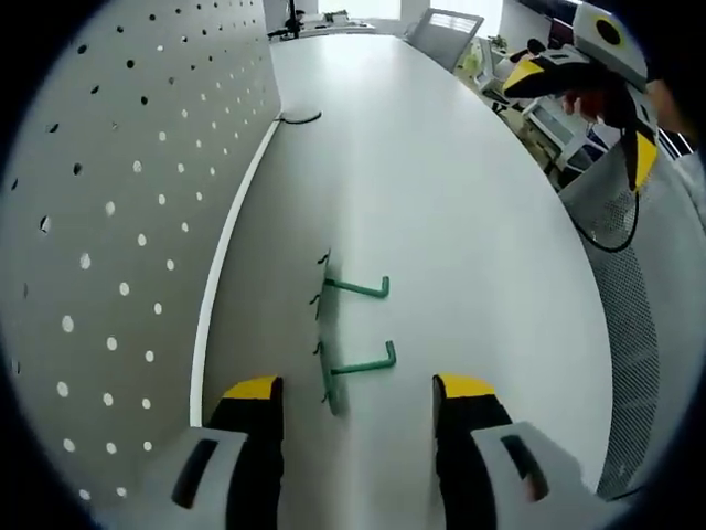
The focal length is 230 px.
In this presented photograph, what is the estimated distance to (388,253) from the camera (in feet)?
0.522

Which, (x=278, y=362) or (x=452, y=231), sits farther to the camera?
(x=452, y=231)

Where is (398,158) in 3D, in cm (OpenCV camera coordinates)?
(4.2, -10.9, 20.9)

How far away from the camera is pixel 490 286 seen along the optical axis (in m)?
0.147

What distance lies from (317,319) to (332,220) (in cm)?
7.6

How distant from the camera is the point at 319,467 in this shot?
0.096 m

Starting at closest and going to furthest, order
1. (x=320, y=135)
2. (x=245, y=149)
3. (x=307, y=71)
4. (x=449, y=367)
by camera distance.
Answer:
1. (x=449, y=367)
2. (x=245, y=149)
3. (x=320, y=135)
4. (x=307, y=71)

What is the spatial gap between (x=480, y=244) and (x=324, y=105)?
282 millimetres

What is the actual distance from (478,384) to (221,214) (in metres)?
0.196

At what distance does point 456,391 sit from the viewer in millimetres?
83

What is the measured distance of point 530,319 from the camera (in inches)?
5.27

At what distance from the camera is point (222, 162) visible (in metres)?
0.145

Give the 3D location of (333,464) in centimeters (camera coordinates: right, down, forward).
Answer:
(-1.3, 11.0, 9.8)

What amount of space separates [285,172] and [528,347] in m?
0.251

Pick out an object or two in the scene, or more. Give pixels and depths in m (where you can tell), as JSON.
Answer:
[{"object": "white table", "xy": [474, 221], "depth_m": 0.173}, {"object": "chair", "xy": [447, 33]}, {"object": "white pegboard", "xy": [120, 243]}, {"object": "black cable", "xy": [300, 122]}]

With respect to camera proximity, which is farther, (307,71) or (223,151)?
(307,71)

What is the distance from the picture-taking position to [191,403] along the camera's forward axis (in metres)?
0.101

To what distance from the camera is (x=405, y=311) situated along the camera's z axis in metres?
0.140
